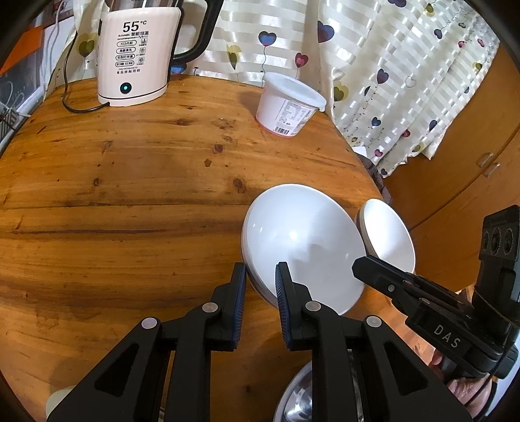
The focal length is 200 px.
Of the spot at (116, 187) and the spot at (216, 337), the spot at (216, 337) is higher.
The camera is 7 in above the table.
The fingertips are 2 in off the table.
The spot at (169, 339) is 4 in above the table.
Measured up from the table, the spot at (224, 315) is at 4 in.
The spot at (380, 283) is 4 in above the table.
